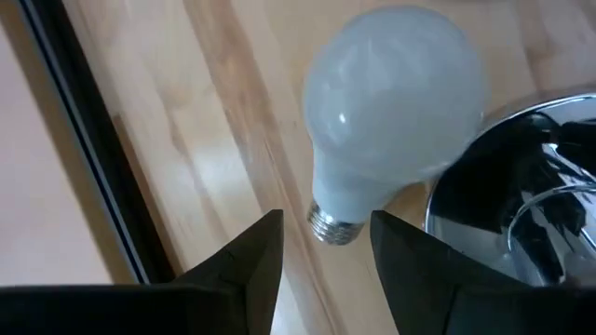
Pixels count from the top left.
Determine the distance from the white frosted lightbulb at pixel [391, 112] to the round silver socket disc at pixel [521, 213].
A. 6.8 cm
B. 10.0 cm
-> A. 6.8 cm
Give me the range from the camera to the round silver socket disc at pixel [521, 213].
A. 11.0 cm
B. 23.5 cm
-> A. 11.0 cm
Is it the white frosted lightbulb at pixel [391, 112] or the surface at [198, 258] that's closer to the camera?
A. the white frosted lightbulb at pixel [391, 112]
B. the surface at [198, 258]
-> A. the white frosted lightbulb at pixel [391, 112]
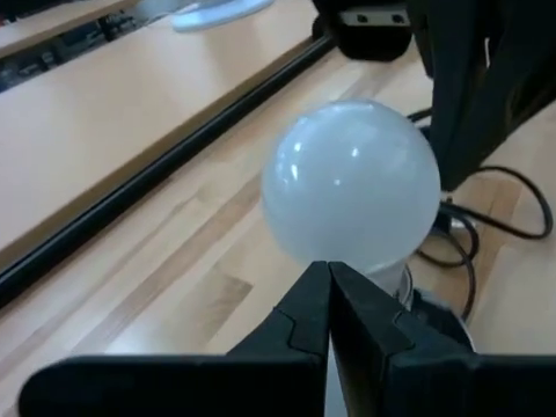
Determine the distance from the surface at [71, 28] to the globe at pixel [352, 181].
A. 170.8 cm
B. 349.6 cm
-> A. 170.8 cm
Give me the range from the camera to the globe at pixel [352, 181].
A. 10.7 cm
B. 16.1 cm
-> A. 10.7 cm
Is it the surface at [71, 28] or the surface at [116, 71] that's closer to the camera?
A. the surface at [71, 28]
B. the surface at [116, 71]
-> B. the surface at [116, 71]
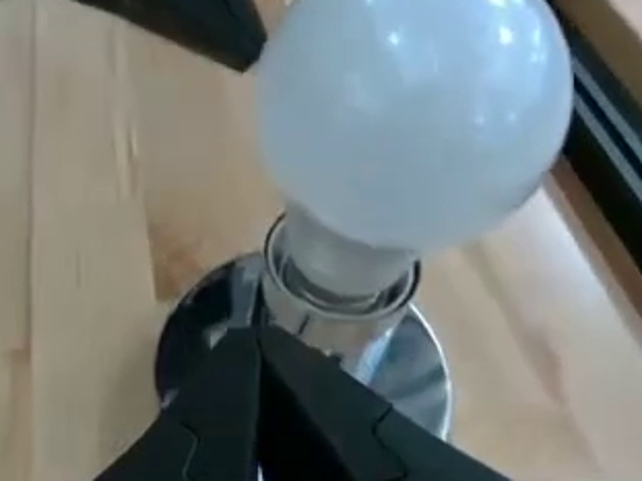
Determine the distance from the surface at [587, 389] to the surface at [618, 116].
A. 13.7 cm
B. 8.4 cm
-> A. 13.7 cm
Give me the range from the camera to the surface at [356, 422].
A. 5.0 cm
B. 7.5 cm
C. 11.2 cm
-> B. 7.5 cm
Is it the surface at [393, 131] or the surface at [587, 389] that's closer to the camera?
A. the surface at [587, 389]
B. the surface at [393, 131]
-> B. the surface at [393, 131]
